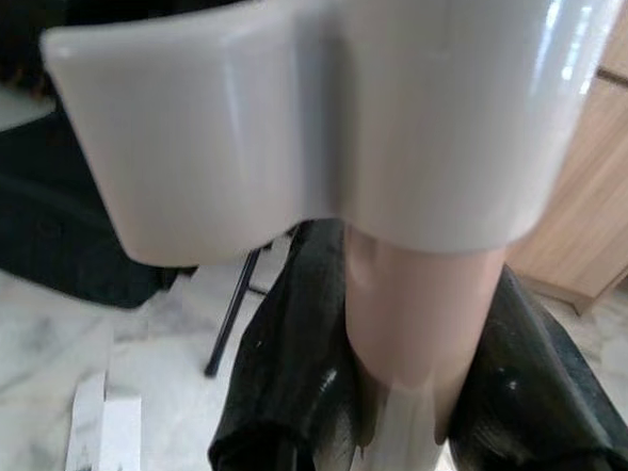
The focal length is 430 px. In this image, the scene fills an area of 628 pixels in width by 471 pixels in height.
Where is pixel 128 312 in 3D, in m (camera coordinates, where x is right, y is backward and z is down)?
(-0.361, -0.839, 0.150)

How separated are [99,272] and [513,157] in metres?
0.890

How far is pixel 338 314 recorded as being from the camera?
0.204 feet

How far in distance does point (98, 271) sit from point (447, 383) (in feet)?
2.889

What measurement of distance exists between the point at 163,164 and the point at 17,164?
37.81 inches

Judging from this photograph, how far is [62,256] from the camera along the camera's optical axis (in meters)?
0.815

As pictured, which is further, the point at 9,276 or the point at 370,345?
the point at 9,276

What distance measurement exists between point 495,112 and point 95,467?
75.9 cm

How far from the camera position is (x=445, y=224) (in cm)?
6.3

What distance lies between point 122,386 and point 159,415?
0.273 ft

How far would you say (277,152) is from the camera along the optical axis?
61 millimetres

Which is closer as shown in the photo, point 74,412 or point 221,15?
point 221,15

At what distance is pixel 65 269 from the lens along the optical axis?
825mm

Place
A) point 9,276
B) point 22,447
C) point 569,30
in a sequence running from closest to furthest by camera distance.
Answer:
1. point 569,30
2. point 22,447
3. point 9,276

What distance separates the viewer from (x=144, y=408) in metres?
0.721

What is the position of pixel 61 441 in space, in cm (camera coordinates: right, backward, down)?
(-37.6, -64.4, 30.7)

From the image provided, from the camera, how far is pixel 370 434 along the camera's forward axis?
0.067 meters

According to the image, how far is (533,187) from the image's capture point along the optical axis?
6.2 cm

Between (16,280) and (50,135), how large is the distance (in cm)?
30.4

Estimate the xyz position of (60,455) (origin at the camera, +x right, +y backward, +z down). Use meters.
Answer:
(-0.370, -0.632, 0.321)

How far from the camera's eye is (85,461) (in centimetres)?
63.3

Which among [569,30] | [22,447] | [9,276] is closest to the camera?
[569,30]
